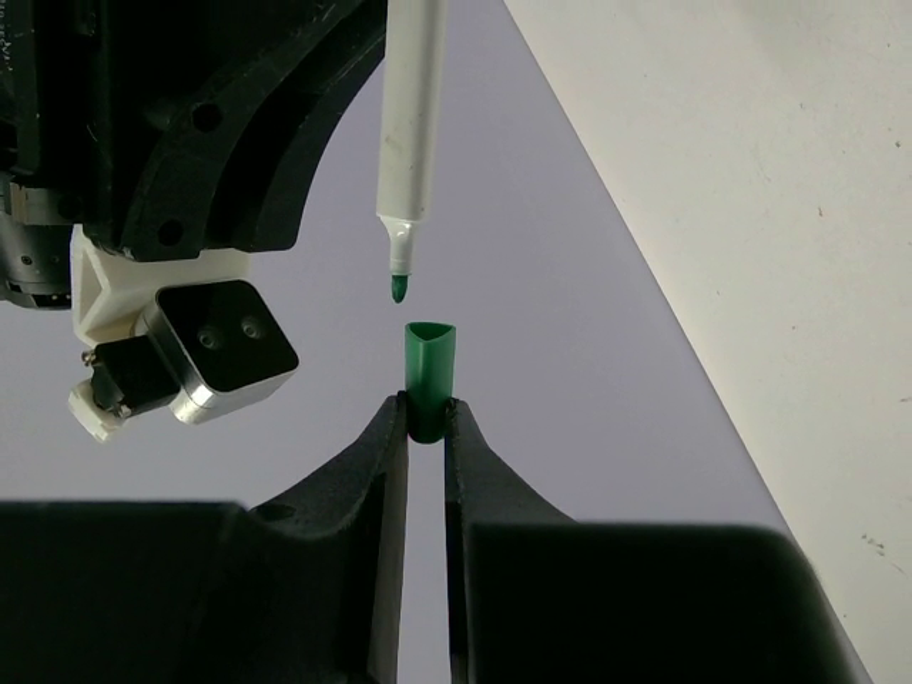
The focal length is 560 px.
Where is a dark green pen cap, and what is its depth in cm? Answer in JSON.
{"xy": [429, 341], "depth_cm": 13.2}
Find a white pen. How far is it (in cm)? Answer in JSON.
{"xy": [416, 22], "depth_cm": 11.2}
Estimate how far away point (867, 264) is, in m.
0.317
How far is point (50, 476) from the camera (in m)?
0.717
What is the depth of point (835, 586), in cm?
56.2
